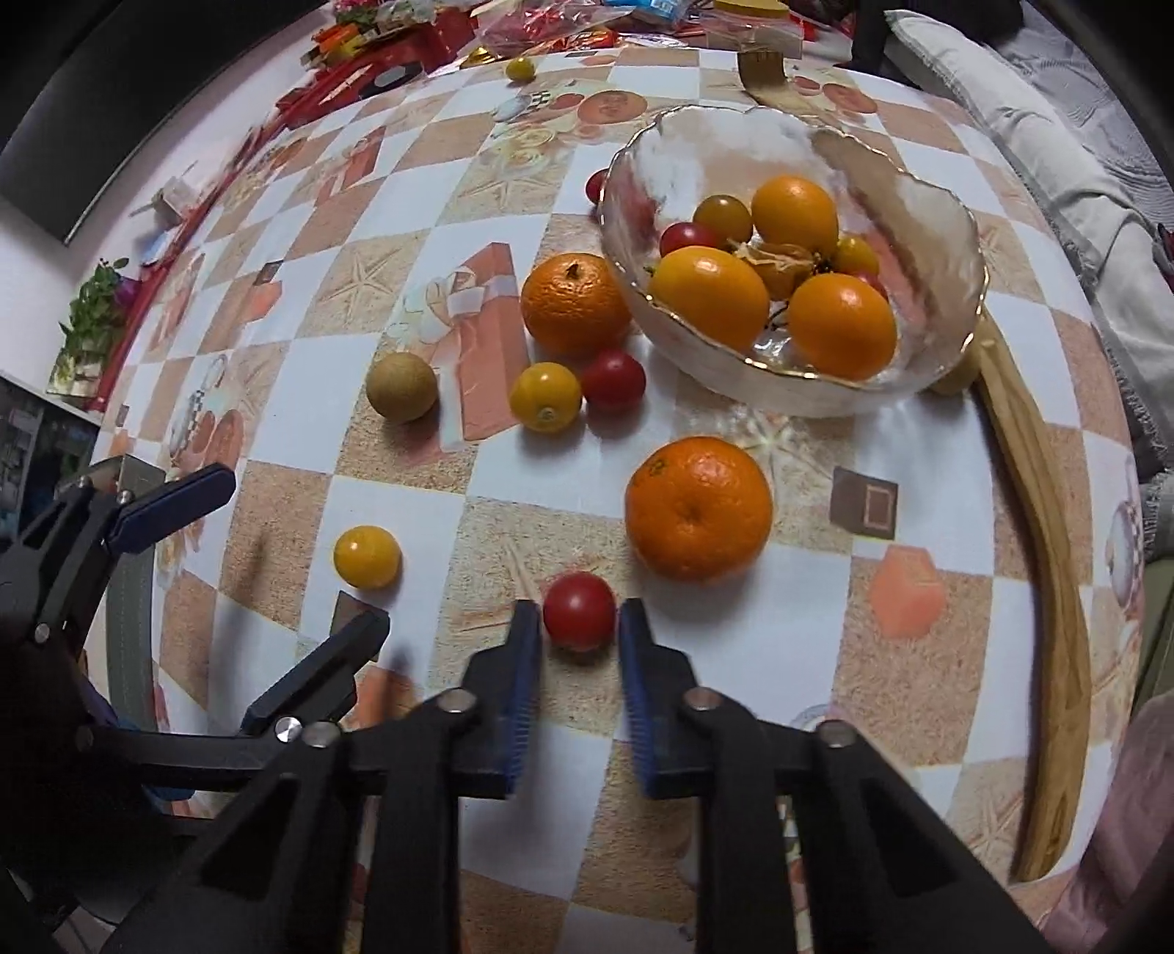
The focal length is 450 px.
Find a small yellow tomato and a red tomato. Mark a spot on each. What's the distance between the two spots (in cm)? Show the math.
Small yellow tomato: pixel (544, 395), depth ~ 13.0 cm
Red tomato: pixel (580, 604), depth ~ 11.4 cm
Offset in the image plane ~ 5.8 cm
Depth offset = 13.0 - 11.4 = 1.6 cm
Distance = sqrt(offset in the image plane**2 + depth offset**2) = sqrt(5.8**2 + 1.6**2) = 6.0 cm
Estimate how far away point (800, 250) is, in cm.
11.5
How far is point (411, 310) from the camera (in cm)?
17.5
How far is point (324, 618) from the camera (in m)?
0.147
